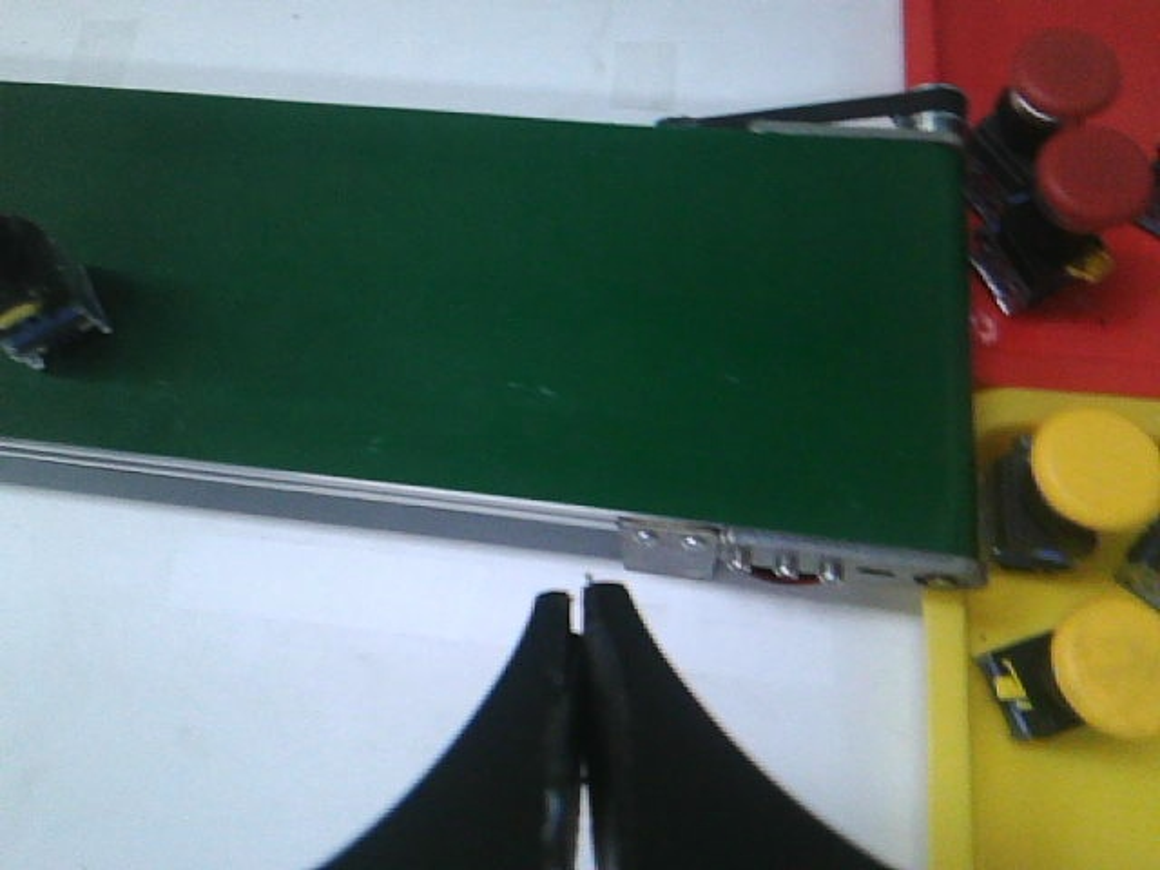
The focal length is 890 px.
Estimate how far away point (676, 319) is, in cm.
30.7
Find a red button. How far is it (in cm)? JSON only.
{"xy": [1064, 73], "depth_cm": 32.5}
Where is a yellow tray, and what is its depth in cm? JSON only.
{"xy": [1064, 802], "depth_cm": 30.6}
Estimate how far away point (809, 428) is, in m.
0.289
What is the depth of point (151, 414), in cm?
30.7
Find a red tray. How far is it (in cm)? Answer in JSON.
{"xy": [1090, 339], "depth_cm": 36.7}
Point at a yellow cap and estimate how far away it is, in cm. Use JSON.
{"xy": [1093, 461], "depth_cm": 27.1}
